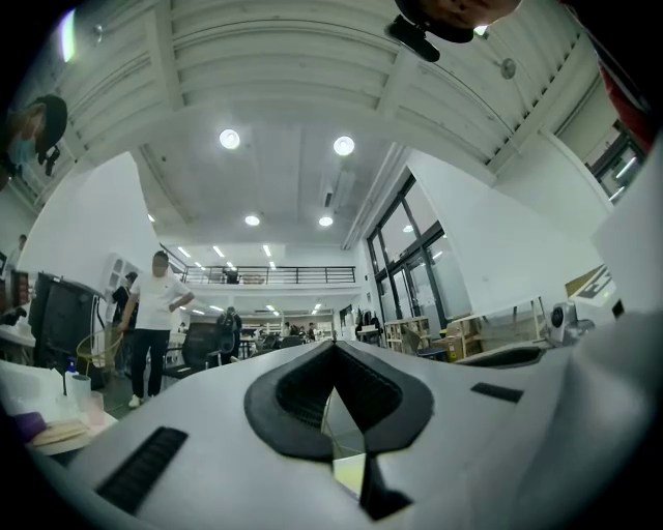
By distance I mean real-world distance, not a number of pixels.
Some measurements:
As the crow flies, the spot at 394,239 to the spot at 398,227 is 0.44 m.
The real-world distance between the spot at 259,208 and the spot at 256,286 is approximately 2.88 m.
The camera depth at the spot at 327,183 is 4.41 m.
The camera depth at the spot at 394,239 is 4.82 m.
